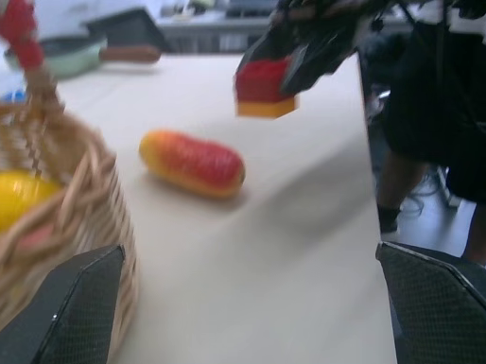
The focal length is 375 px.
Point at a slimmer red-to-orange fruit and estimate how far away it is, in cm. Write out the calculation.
Location: (192, 164)
Edge pixels: (182, 190), (199, 139)
Span in the image = √((199 - 182)² + (190 - 139)²) = 54 px
True span ≈ 4.8 cm
Depth = focal length × true span / span in the image = 375 × 4.8 / 54 = 33.3 cm
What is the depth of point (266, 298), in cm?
23.1
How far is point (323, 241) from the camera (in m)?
0.274
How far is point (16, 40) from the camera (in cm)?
19.3
